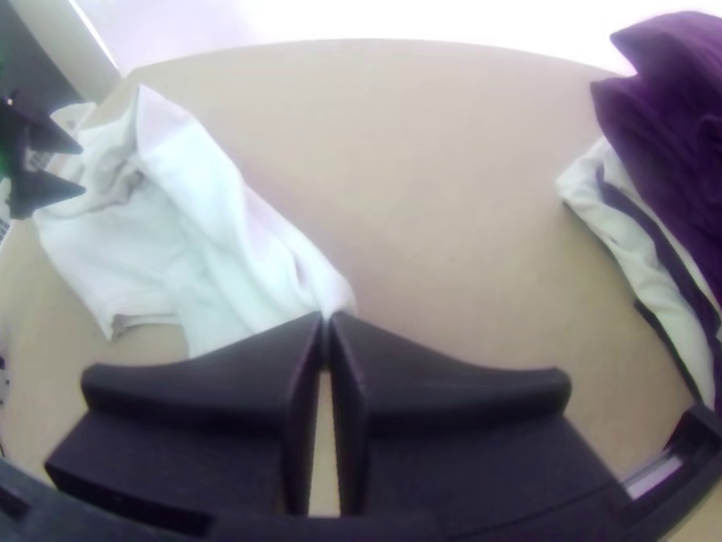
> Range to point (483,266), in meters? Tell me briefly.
From the viewpoint of this photo, point (483,266) is 0.236 m away.
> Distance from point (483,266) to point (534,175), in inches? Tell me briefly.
As the crow flies, point (534,175) to point (483,266) is 3.9 in.
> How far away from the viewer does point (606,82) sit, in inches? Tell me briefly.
In camera coordinates, point (606,82) has a depth of 5.6 in.
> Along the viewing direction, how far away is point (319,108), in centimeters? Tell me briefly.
Relative to the camera, point (319,108) sits at a depth of 34.4 cm.
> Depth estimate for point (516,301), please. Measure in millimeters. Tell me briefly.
Point (516,301) lies at roughly 221 mm from the camera.
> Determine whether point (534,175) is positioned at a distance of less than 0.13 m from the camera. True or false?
False
